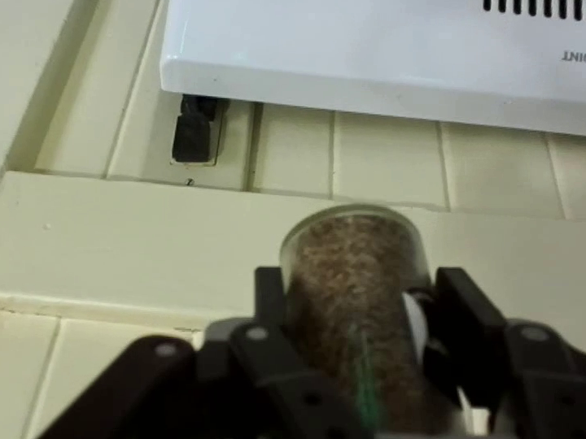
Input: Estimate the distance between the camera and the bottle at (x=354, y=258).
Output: 15.9 centimetres
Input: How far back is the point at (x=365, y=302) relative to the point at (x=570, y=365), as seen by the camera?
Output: 3.4 centimetres
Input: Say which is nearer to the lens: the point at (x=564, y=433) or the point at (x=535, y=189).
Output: the point at (x=564, y=433)
